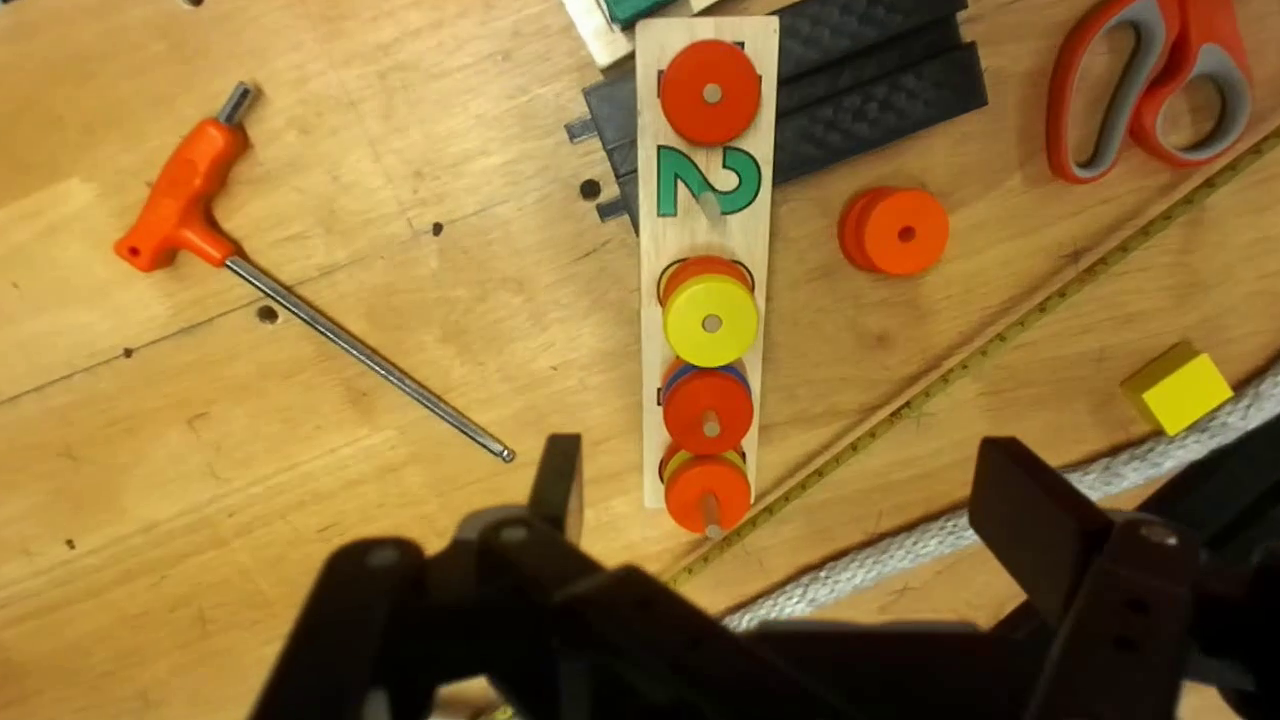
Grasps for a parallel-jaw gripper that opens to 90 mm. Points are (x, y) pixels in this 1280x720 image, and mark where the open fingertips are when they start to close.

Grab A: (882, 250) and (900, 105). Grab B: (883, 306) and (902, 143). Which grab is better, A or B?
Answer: B

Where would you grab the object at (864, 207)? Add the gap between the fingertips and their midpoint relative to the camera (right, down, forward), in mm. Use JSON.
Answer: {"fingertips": [[815, 228], [957, 227]], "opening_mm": 62, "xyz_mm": [106, -60, 320]}

